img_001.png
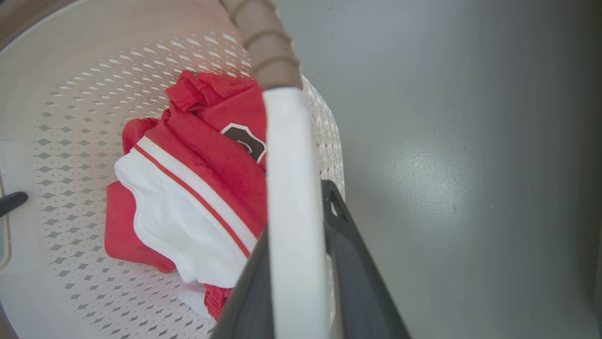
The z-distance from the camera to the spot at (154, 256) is 204 millimetres.
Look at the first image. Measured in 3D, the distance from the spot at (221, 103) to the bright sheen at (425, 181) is 170 millimetres.
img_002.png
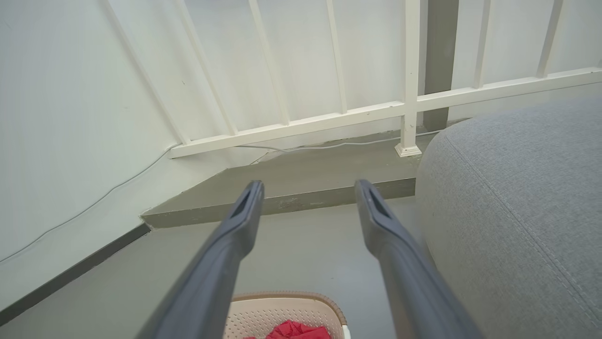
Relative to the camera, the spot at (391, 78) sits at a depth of 881 millimetres.
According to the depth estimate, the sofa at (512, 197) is 252 millimetres from the camera.
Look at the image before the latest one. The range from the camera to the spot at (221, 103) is 157 millimetres.
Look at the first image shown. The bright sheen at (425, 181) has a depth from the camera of 190 millimetres.
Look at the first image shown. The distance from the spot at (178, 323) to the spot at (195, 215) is 99 millimetres.
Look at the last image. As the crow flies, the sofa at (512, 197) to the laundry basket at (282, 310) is 396 millimetres.
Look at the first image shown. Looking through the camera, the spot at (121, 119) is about 213 millimetres away.
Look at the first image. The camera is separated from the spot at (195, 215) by 147 millimetres.
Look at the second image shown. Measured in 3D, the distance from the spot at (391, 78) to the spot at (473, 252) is 763 millimetres.
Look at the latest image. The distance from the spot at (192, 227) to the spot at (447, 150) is 827 millimetres.
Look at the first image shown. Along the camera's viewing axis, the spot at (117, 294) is 195 millimetres out.
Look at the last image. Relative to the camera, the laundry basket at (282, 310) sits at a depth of 424 millimetres.
